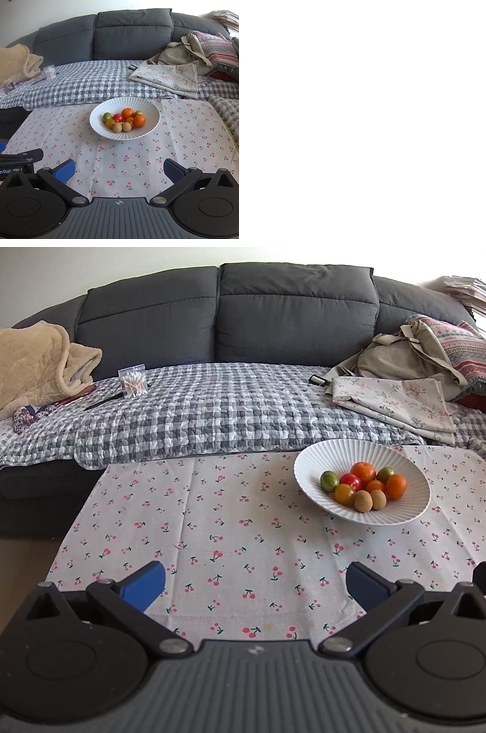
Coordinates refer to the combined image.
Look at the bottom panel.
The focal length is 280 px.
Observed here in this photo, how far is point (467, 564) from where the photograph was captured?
282 mm

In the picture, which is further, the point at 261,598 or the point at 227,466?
the point at 227,466

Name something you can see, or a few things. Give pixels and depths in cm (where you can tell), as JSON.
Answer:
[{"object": "beige blanket", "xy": [16, 367]}, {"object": "checked quilt", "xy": [203, 415], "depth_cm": 53.4}, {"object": "cherry-print tablecloth", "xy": [244, 524], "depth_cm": 38.2}, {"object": "dark grey sofa", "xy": [289, 318], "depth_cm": 83.0}, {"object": "white ribbed bowl", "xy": [405, 517], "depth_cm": 31.9}]

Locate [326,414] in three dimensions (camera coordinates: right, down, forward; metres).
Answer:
(0.168, -0.155, 0.537)

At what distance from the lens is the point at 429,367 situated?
62.8 cm

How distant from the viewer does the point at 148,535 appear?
14.65 inches

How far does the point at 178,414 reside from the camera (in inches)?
21.21

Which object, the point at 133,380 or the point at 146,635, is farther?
the point at 133,380

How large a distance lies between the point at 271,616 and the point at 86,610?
22.7 centimetres

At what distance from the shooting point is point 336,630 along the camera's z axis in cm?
24.9

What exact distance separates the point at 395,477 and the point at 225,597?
0.289m

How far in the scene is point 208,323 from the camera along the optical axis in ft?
2.910

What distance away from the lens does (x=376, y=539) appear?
1.122ft

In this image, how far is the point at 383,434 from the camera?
20.08 inches

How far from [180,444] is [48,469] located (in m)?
0.343

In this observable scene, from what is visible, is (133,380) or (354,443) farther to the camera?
(133,380)

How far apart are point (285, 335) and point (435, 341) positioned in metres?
0.506

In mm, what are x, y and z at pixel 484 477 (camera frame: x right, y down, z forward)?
(486, -31, 404)
